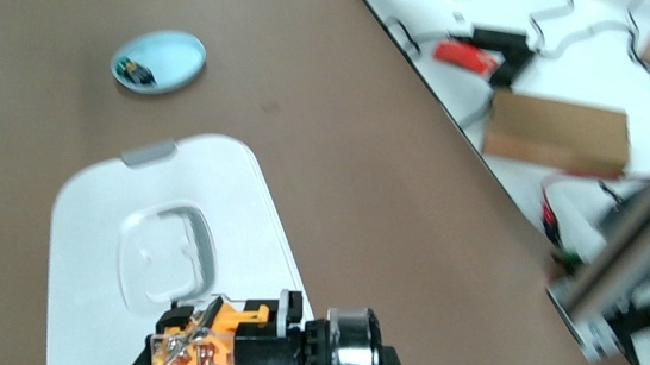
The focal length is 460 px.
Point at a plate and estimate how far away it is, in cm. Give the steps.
Pixel: (168, 60)
Opposite edges: (113, 71), (205, 53)
Apparent size = sqrt((205 - 113)^2 + (71 - 53)^2) = 94 px
True size ≈ 18.3 cm
Depth = focal length * true size / apparent size = 460 * 18.3 / 94 = 89.6 cm
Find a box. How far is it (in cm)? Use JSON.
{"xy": [549, 132], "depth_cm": 69.5}
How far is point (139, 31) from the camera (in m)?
1.008
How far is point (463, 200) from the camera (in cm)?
66.8
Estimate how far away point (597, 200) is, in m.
0.653
